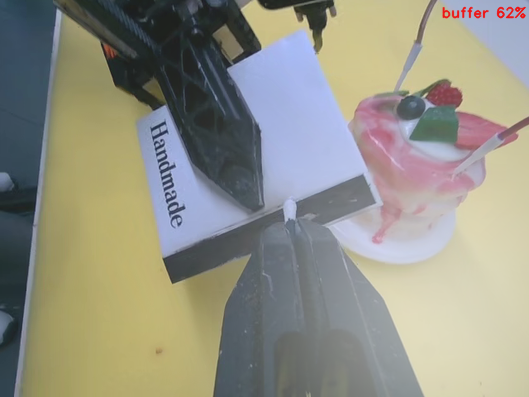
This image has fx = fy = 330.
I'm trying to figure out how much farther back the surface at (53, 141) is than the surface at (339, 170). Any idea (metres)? 0.101 metres
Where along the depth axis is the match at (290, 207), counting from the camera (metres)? 0.106 metres
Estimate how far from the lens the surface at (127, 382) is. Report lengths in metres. 0.150 metres
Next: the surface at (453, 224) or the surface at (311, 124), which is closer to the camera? the surface at (311, 124)
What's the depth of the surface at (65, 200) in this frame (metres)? 0.191 metres
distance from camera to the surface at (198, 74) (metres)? 0.116 metres
